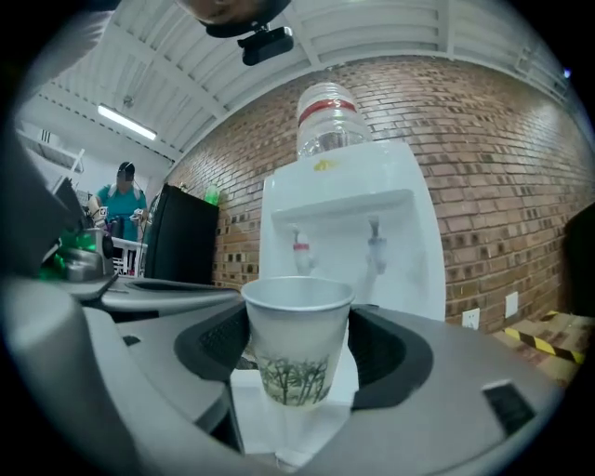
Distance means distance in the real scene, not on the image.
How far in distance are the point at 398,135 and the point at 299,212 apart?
2.301 feet

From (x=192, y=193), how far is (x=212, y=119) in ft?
5.134

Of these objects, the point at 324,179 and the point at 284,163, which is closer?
the point at 324,179

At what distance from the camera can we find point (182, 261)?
0.660m

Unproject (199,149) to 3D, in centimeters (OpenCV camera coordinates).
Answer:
(-139.2, -120.6, 158.0)

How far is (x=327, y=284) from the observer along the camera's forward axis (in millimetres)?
101

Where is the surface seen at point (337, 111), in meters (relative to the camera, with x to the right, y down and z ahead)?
(0.109, -0.340, 0.308)

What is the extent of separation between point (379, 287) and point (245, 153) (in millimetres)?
1164

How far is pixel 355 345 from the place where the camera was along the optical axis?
70 mm

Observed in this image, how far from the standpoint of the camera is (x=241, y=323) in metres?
0.070

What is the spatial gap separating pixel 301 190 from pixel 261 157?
79.9 centimetres

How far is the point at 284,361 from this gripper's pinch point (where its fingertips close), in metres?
0.048

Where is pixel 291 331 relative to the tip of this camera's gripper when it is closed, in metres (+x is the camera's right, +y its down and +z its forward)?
(0.004, -0.007, -0.048)

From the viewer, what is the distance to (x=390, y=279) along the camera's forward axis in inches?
7.15

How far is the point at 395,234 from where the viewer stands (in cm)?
18.4

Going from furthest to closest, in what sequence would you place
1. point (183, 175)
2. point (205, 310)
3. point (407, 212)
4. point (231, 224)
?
point (183, 175) > point (231, 224) > point (407, 212) > point (205, 310)

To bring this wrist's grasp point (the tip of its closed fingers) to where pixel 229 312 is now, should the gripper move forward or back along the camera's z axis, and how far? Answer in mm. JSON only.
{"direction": "back", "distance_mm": 42}

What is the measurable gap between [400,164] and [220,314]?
27.6 centimetres

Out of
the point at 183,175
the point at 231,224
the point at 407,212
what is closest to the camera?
the point at 407,212

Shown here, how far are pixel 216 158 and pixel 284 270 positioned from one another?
4.848ft

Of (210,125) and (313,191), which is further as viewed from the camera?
(210,125)

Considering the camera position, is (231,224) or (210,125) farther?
(210,125)

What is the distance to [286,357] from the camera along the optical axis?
0.061 meters

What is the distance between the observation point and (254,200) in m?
0.803

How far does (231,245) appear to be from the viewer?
0.809 m

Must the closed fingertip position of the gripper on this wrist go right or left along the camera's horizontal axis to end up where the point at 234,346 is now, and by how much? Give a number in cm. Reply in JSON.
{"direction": "left", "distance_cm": 2.8}

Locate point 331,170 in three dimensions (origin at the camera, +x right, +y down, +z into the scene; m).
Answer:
(0.058, -0.108, 0.225)
